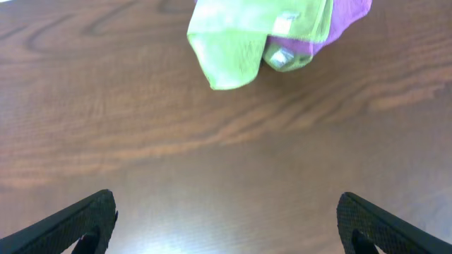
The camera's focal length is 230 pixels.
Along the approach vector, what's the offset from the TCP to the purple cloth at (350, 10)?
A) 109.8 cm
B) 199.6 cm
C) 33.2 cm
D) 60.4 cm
C

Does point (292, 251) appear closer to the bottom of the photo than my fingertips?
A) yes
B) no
A

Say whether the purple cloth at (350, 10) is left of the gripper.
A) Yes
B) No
B

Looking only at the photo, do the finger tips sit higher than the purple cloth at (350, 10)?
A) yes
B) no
B

